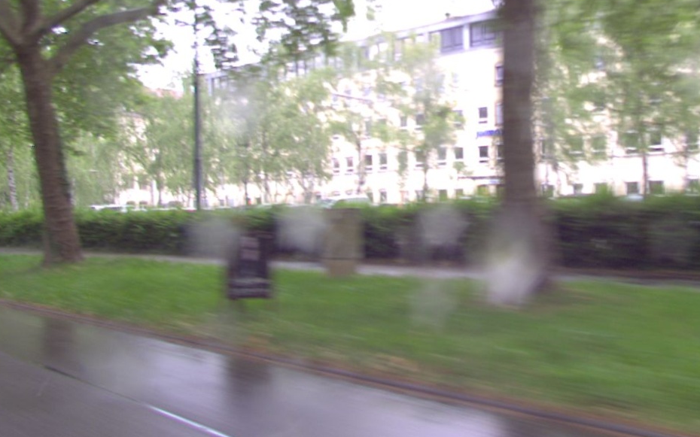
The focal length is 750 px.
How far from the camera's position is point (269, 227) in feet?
73.1

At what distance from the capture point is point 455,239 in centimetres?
1754

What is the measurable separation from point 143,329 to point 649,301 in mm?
6947

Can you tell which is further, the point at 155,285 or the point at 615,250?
the point at 155,285

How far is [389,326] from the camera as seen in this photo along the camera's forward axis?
940 centimetres

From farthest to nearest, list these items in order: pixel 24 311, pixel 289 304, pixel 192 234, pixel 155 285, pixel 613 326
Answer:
1. pixel 192 234
2. pixel 155 285
3. pixel 24 311
4. pixel 289 304
5. pixel 613 326

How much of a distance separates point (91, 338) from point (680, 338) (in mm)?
8651

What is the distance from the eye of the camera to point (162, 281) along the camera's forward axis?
1714 centimetres

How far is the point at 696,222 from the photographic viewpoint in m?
13.0

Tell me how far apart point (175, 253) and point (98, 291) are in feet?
36.6

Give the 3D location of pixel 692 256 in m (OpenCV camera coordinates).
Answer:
(6.24, 0.67, 13.08)

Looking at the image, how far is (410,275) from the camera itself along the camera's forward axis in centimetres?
1629

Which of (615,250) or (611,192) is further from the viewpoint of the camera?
(611,192)

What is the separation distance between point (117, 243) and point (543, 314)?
22457 mm

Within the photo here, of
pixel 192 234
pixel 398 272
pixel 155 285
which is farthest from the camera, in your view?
pixel 192 234

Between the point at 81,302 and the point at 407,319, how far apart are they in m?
6.80

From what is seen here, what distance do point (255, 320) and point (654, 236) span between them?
7.83 meters

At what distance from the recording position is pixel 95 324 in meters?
12.0

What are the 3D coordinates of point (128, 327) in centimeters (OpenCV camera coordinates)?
(-313, 152, 1125)

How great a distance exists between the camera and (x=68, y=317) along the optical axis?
13011mm

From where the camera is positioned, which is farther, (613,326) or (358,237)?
(358,237)

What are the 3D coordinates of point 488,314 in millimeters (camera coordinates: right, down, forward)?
(1836, 1228, 9775)

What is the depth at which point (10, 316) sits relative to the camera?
14867mm
